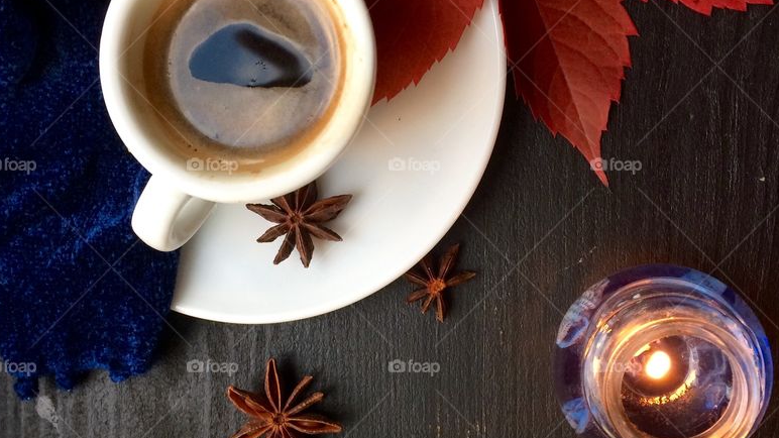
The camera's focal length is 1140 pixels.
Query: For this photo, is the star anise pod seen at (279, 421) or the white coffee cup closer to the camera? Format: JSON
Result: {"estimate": "white coffee cup"}
